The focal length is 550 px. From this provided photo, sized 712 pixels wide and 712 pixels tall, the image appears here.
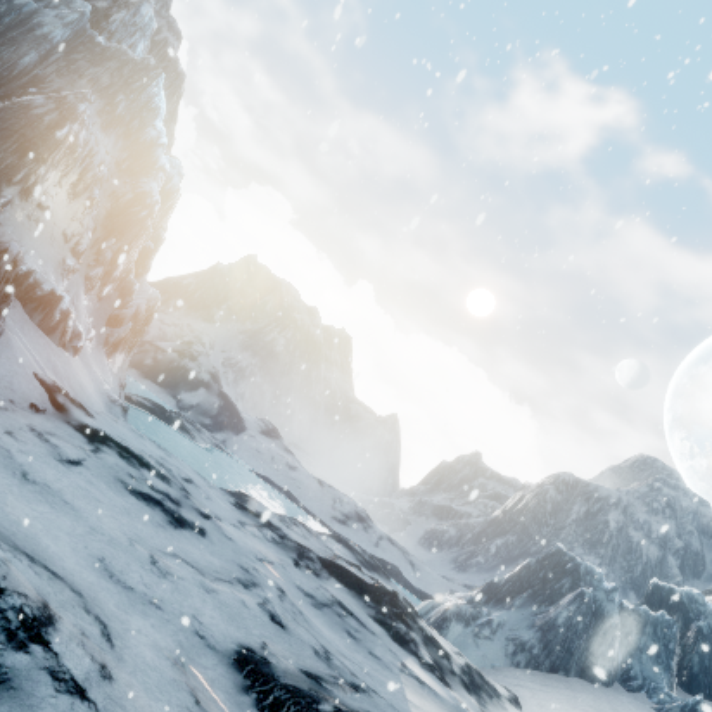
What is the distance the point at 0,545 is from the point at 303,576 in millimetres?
12688

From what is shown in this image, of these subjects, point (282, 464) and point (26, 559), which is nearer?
point (26, 559)

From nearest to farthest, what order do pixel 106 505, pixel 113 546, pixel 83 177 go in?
pixel 113 546 → pixel 106 505 → pixel 83 177

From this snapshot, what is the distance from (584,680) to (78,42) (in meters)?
37.8

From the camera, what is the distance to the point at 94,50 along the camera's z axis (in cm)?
2382

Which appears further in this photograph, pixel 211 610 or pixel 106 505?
pixel 106 505

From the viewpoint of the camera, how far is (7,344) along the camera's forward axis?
1545cm

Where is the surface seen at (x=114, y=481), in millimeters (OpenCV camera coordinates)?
(-5977, 2981, 13811)

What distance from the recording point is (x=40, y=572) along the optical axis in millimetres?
7497

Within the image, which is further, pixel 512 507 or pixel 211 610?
pixel 512 507

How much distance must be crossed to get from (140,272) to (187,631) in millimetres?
25168

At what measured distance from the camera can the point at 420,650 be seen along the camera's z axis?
63.1ft

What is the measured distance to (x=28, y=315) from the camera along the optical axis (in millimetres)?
18609

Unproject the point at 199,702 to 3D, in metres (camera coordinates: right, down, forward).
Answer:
(-2.12, 4.53, 7.95)

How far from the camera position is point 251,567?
15.7 meters

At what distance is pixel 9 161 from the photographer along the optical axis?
19.4m

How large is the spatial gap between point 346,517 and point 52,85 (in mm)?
42644

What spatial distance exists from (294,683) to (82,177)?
21647 mm

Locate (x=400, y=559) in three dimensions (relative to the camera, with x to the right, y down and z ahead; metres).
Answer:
(3.73, 17.81, 53.22)

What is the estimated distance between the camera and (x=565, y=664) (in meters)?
28.4

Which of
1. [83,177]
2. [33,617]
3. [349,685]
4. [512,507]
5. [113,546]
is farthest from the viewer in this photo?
[512,507]

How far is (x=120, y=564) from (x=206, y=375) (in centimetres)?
4908

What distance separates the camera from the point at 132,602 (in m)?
9.02
